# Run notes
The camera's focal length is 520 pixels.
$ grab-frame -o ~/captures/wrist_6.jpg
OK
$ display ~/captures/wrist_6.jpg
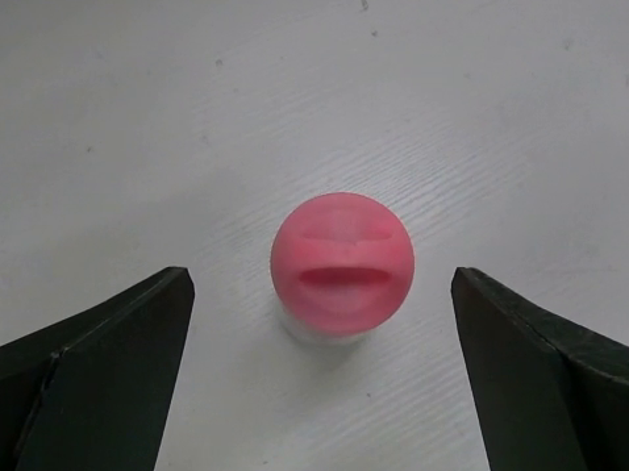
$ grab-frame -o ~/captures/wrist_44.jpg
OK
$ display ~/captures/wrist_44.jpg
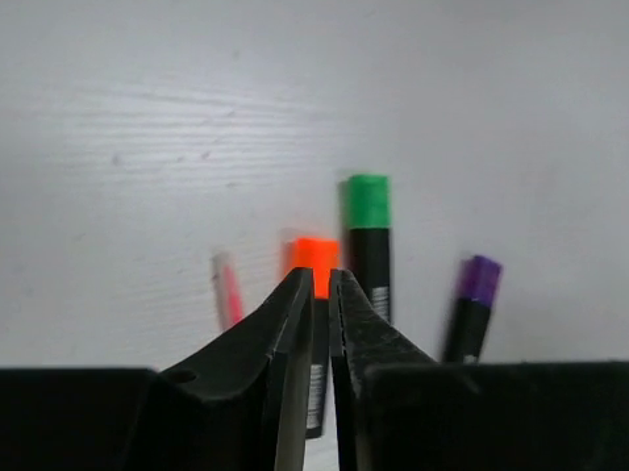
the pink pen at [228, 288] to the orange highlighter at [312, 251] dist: 0.049 m
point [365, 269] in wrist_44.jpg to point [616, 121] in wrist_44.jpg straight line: 0.344 m
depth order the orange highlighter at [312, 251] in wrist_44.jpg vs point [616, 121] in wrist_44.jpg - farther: point [616, 121] in wrist_44.jpg
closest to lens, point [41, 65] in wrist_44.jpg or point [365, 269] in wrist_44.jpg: point [41, 65] in wrist_44.jpg
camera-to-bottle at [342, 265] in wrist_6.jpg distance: 0.139 m
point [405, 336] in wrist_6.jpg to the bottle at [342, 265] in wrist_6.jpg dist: 0.135 m
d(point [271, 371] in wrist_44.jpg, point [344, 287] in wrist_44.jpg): 0.043 m
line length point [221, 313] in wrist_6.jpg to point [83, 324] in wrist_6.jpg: 0.162 m
